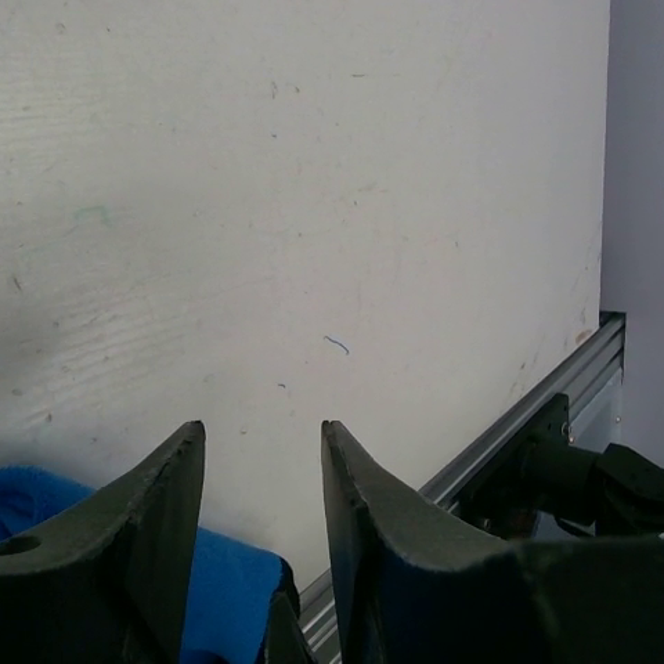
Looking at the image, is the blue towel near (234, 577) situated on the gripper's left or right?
Left

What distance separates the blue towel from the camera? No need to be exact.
23 centimetres

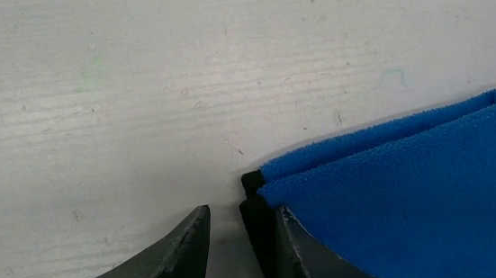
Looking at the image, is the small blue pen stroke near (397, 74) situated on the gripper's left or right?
Right

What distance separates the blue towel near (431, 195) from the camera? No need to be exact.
16 centimetres

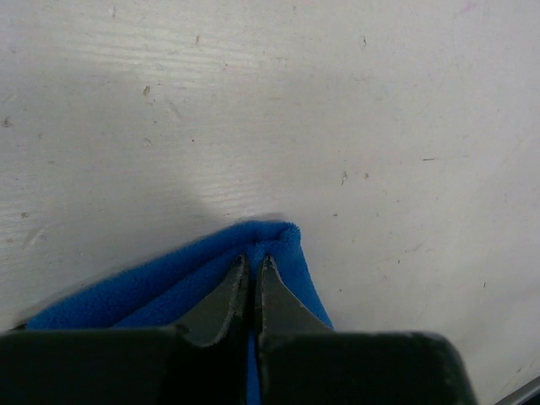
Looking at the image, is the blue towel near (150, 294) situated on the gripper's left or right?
Left

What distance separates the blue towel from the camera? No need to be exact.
14 centimetres

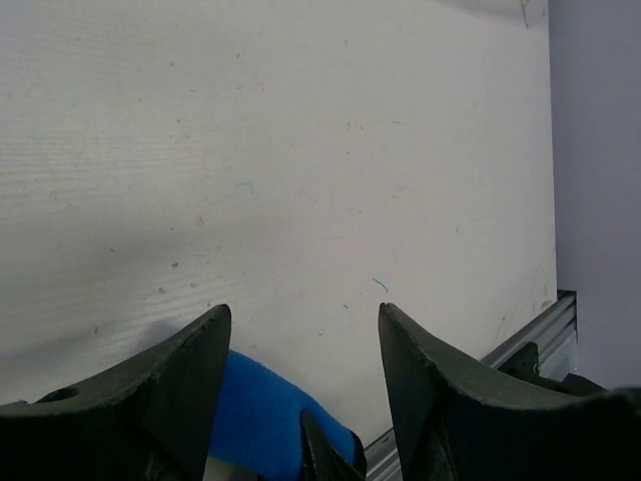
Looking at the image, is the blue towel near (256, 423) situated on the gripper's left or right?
Left

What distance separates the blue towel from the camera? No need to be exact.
21 centimetres

